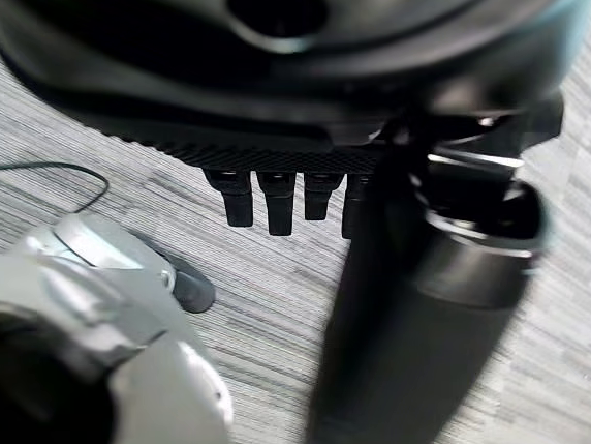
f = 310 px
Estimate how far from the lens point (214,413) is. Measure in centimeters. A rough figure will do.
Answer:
19 centimeters
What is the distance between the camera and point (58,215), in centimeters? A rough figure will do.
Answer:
53 centimeters
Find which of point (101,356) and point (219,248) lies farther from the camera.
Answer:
point (219,248)
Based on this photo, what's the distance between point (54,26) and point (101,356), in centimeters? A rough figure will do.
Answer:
15 centimeters
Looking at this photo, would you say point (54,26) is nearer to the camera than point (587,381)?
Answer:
yes
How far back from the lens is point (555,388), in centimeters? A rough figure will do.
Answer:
82 centimeters
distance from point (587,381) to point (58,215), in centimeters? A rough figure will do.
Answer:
137 centimeters
